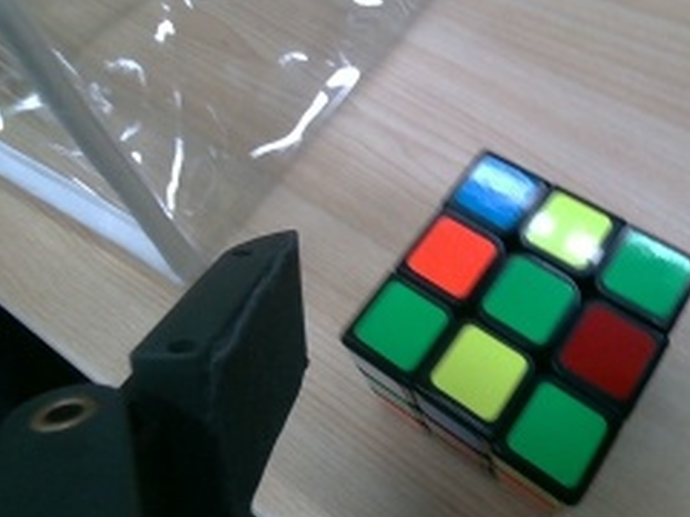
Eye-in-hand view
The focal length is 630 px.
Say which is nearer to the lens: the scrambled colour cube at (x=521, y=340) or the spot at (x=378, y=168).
scrambled colour cube at (x=521, y=340)
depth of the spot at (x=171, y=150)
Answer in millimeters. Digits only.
236
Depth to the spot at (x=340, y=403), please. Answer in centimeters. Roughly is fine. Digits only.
18
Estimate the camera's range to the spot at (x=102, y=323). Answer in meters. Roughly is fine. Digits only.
0.21
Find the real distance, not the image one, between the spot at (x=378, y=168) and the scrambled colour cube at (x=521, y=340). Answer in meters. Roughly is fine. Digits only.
0.10
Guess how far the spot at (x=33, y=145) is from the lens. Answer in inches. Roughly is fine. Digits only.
10
